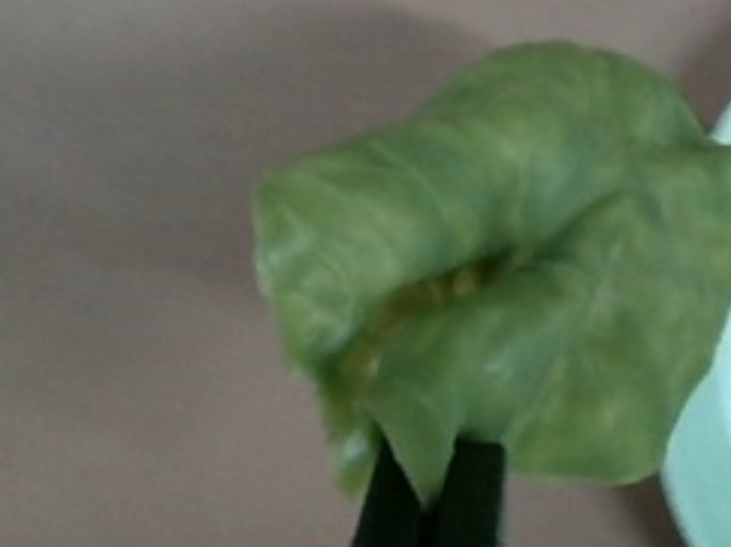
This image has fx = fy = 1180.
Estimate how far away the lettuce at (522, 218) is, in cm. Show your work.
Actual span ≈ 6.8 cm
Endpoints: (459, 75), (636, 479)
Apparent span = sqrt((636 - 459)^2 + (479 - 75)^2) = 441 px
Distance from the camera = focal length * actual span / apparent span = 1180 * 6.8 / 441 = 18.2 cm
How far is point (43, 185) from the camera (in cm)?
27.3
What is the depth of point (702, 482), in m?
0.284
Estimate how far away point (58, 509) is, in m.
0.272
